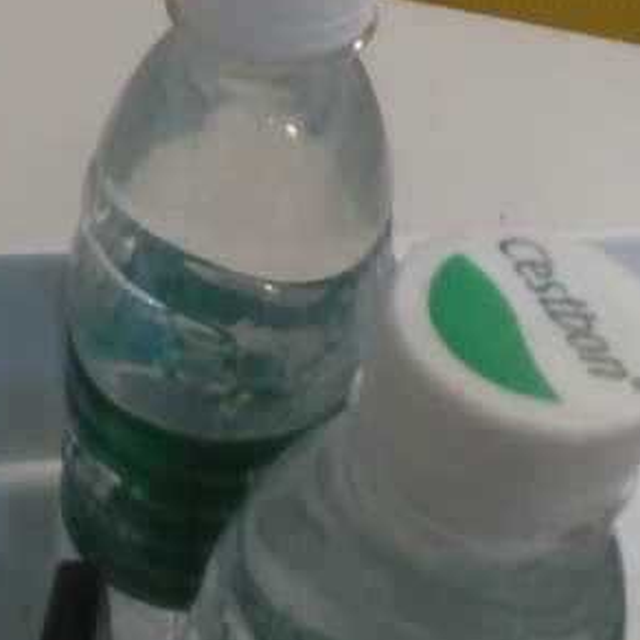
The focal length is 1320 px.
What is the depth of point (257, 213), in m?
0.22
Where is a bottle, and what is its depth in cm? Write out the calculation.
Position in the image: (408, 616)
Endpoints: (259, 487), (618, 558)
Apparent size = sqrt((618 - 259)^2 + (558 - 487)^2) = 366 px
Actual size ≈ 4.6 cm
Distance from the camera = focal length * actual size / apparent size = 1320 * 4.6 / 366 = 16.6 cm
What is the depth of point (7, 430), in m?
0.35
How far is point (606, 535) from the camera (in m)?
0.15
